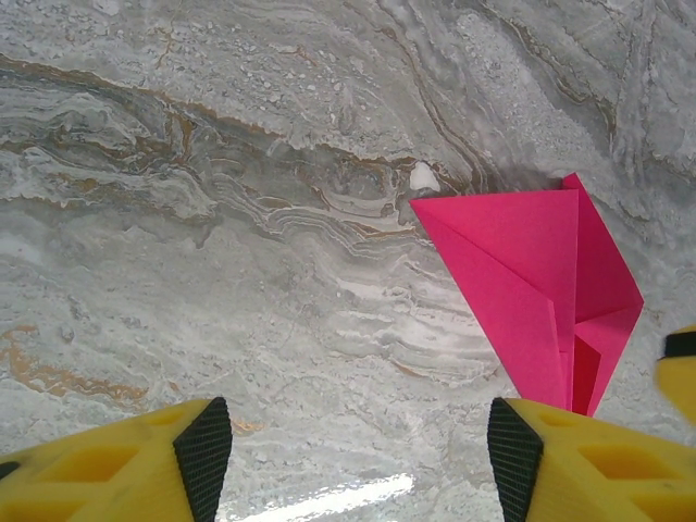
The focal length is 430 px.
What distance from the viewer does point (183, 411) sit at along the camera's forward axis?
0.081 m

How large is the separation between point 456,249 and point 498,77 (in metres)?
0.134

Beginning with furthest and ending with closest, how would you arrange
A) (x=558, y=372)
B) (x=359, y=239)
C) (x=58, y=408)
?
1. (x=558, y=372)
2. (x=359, y=239)
3. (x=58, y=408)

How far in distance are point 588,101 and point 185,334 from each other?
340 millimetres

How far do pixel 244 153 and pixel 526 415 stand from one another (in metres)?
0.178

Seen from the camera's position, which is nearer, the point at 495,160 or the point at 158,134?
the point at 158,134

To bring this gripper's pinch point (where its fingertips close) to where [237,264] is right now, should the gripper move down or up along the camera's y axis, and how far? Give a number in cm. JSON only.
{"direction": "up", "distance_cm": 3.4}

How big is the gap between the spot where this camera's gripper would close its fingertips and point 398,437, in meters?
0.152

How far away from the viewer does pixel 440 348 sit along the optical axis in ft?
0.815

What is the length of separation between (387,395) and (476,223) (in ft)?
0.362

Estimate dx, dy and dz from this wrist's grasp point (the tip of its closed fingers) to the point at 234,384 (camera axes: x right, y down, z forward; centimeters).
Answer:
(-5.6, 2.2, 10.4)

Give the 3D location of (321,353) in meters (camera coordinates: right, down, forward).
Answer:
(-0.016, 0.047, 0.216)

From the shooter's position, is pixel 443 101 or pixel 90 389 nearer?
pixel 90 389

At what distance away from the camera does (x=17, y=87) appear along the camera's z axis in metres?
0.173

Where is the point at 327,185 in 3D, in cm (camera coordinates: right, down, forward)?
(-1.4, -4.1, 22.9)

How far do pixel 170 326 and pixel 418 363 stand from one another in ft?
0.433

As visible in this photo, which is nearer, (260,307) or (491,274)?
(260,307)

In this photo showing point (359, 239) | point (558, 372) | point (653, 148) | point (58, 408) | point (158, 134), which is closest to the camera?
point (58, 408)

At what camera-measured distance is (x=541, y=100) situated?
311 mm

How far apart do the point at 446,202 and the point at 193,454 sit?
20.4 centimetres

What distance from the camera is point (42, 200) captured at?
6.78 inches

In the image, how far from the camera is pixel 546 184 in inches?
11.95

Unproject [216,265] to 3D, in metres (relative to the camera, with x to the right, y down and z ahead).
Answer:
(-0.064, 0.002, 0.199)

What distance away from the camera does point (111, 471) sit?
0.071 metres

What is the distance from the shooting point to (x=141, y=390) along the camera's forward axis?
0.180 m

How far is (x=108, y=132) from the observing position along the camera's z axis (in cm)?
18.5

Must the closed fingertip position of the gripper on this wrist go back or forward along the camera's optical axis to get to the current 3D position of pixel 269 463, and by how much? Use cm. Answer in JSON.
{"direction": "forward", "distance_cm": 10.6}
